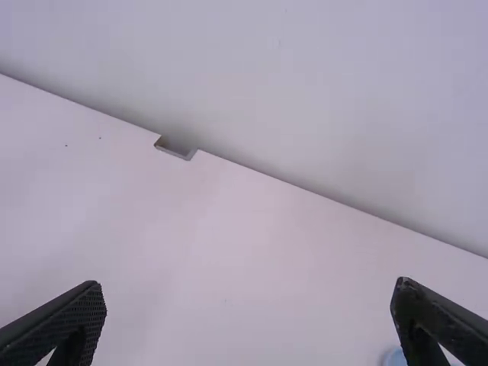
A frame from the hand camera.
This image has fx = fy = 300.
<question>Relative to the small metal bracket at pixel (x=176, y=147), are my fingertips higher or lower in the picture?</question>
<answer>Lower</answer>
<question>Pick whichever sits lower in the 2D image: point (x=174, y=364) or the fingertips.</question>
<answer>Point (x=174, y=364)</answer>
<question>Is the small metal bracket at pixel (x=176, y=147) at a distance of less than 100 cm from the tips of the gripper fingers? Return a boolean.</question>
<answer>True</answer>
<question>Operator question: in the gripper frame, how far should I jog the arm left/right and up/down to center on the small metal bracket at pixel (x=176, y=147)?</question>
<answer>Left by 11.7 cm, then down by 8.7 cm</answer>
